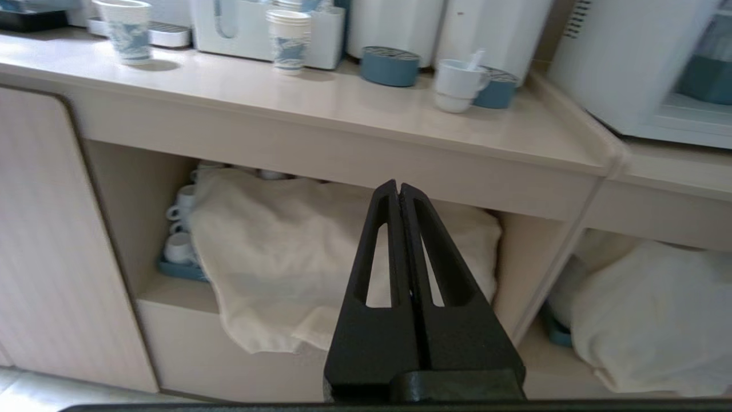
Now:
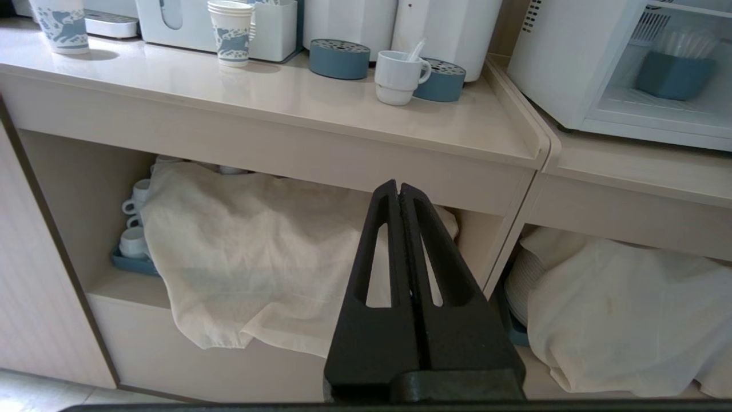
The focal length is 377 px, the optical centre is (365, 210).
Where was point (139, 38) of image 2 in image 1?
[192, 46]
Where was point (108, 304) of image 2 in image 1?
[156, 309]
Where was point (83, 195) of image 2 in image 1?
[135, 203]
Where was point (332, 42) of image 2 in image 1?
[381, 49]
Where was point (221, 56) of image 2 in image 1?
[277, 64]
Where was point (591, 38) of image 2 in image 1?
[650, 46]
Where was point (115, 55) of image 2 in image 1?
[177, 65]
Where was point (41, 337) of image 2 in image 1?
[87, 342]
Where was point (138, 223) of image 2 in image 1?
[182, 229]
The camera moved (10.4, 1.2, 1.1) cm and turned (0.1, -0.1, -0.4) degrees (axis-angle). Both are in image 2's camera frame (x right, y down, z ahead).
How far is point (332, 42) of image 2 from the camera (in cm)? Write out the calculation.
In image 1: (381, 49)
Lens distortion: small
Without the rotation = (381, 49) rotated by (-0.1, 0.1, 0.4) degrees = (383, 50)
Parallax in x = 383 - 332 = 51 px
Pixels from centre = 383 - 365 = 18 px
Depth = (focal length × move right - pixels from centre × move ahead) / parallax = (377 × 10.4 - 18 × 1.1) / 51 = (3920.8 - 19.8) / 51 = 3901 / 51 = 76.5 cm
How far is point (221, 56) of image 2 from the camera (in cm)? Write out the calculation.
In image 1: (277, 64)
Lens distortion: small
Without the rotation = (277, 64) rotated by (-0.1, 0.1, 0.4) degrees = (279, 64)
Parallax in x = 279 - 221 = 58 px
Pixels from centre = 279 - 365 = -86 px
Depth = (focal length × move right - pixels from centre × move ahead) / parallax = (377 × 10.4 - (-86) × 1.1) / 58 = (3920.8 - (-94.6)) / 58 = 4015.4 / 58 = 69.2 cm
